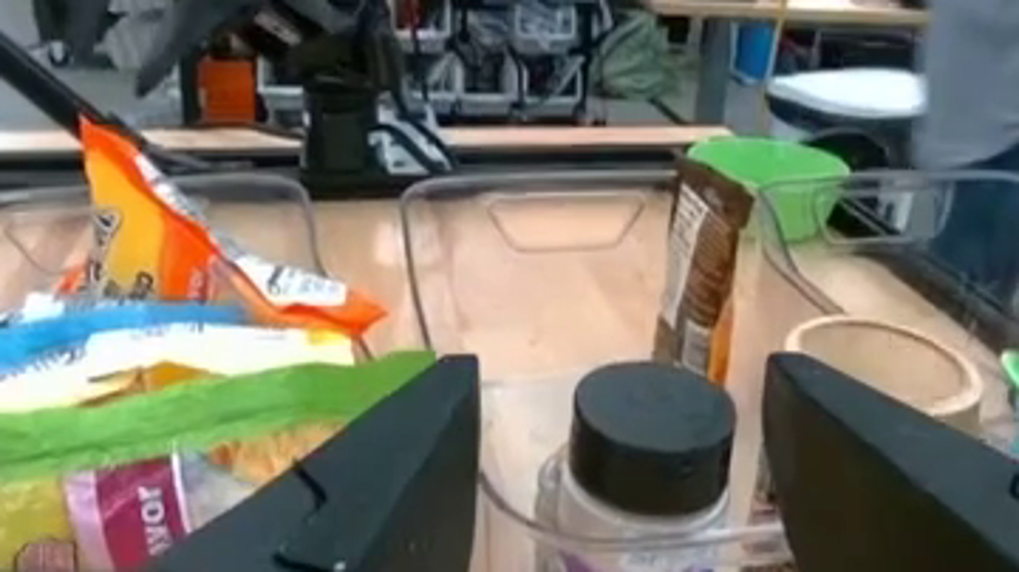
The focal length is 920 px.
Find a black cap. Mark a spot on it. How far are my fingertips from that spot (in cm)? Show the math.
Where the fingertips would meet: at (620, 388), depth ≈ 10.9 cm
Black cap: at (655, 414), depth ≈ 24.5 cm
Forward = object depth - fingertip depth = 24.5 - 10.9 = 13.6 cm
Right of the fingertips ≈ 2.2 cm
Down from the fingertips ≈ 3.0 cm
Straight-line distance = √(forward² + right² + down²) = √(13.6² + 2.2² + 3.0²) = 14.1 cm
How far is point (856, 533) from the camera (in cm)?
8.2
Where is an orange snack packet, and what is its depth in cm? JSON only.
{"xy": [165, 259], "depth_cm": 31.4}
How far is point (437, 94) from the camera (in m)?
2.361
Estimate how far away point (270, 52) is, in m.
0.520
